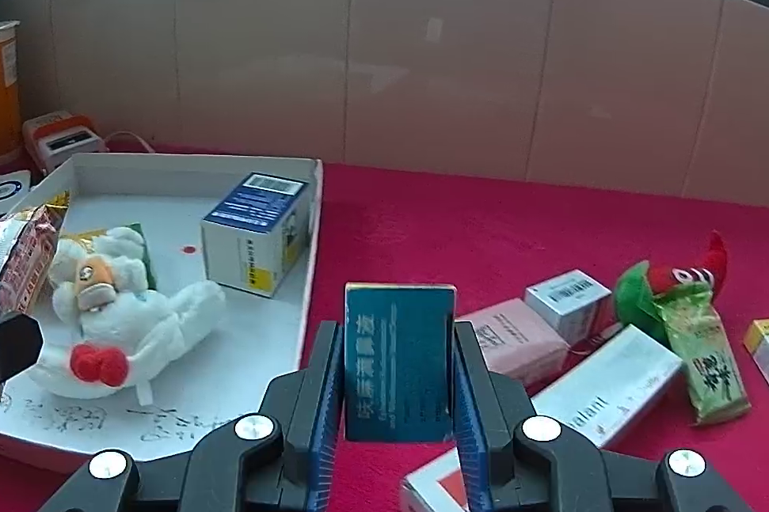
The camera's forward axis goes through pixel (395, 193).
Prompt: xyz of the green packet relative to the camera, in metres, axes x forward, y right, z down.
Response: (0.237, 0.194, 0.096)

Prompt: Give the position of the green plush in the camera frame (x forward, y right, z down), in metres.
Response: (0.276, 0.179, 0.052)

